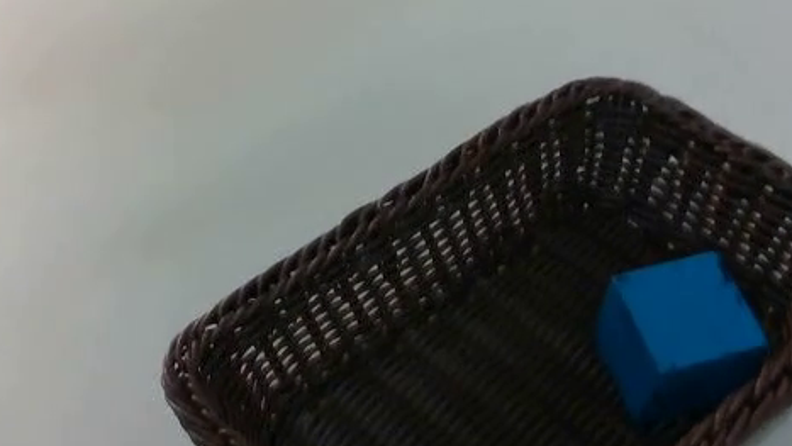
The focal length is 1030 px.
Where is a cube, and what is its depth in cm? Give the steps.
Pixel: (680, 331)
Edges: (609, 371), (748, 304)
Size in the image = sqrt((748 - 609)^2 + (371 - 304)^2) = 154 px
True size: about 6.7 cm
Distance = focal length * true size / size in the image = 1030 * 6.7 / 154 = 44.8 cm
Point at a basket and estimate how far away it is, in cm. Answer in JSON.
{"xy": [194, 368], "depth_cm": 43.7}
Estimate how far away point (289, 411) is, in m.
0.486
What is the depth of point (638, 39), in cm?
66.1
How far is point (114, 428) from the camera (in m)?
0.498
